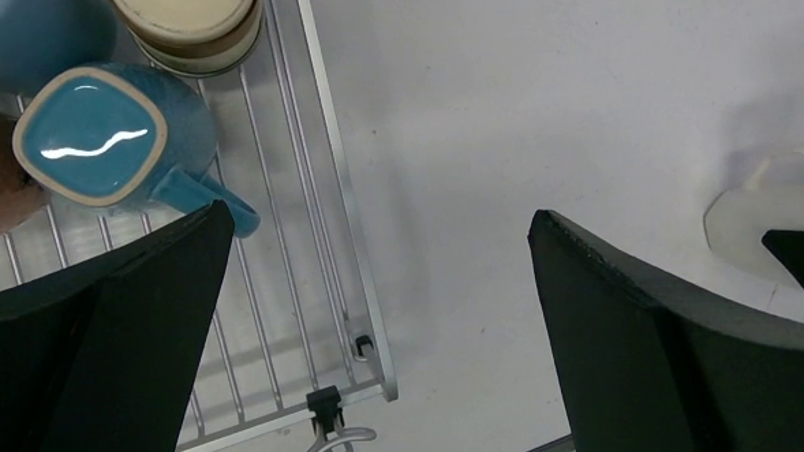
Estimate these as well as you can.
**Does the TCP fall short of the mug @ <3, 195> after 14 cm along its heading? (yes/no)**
no

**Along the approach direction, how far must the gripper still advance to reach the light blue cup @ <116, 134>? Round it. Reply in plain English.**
6 cm forward.

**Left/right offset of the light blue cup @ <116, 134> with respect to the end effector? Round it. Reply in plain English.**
11 cm to the left to line up with the light blue cup @ <116, 134>.

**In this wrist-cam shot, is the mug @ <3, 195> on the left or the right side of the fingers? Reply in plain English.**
Hmm, left.

